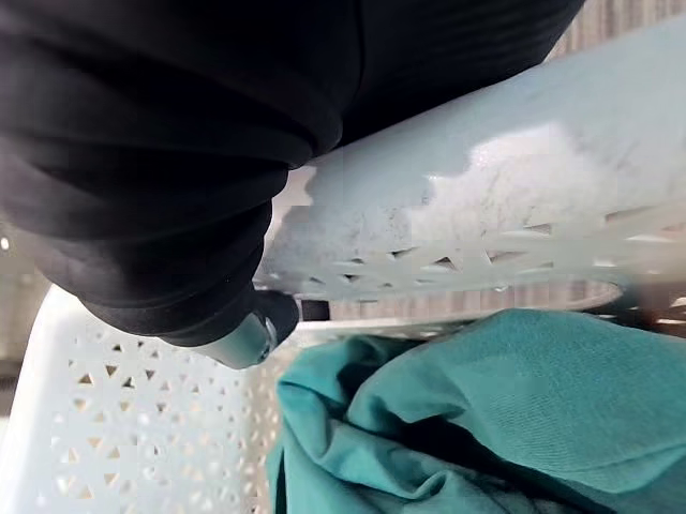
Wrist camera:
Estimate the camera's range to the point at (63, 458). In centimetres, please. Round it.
12

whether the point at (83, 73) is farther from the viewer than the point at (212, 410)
nope

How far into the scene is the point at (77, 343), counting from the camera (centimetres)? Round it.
13

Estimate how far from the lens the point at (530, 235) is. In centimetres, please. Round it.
6

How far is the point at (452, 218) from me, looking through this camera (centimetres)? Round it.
7

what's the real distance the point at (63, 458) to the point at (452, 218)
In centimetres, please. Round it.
16

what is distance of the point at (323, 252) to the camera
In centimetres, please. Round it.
8

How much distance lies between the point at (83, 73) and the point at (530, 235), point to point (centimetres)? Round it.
7

